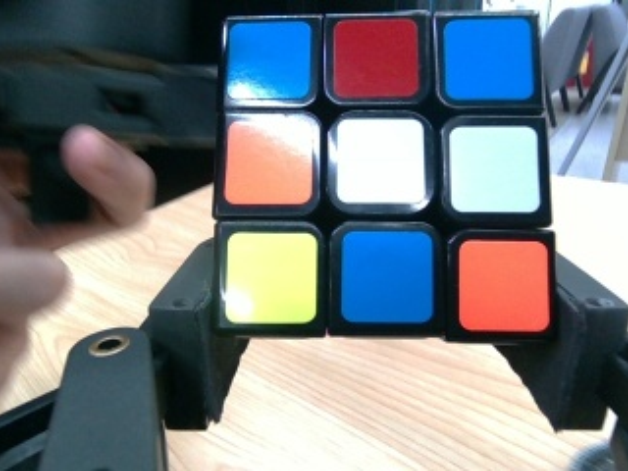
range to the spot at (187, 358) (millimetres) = 68
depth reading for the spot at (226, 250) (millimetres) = 71
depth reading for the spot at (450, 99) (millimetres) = 68
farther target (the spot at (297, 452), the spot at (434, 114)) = spot at (297, 452)
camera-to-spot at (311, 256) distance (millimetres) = 68
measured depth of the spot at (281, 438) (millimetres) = 219
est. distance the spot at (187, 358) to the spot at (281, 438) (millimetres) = 173
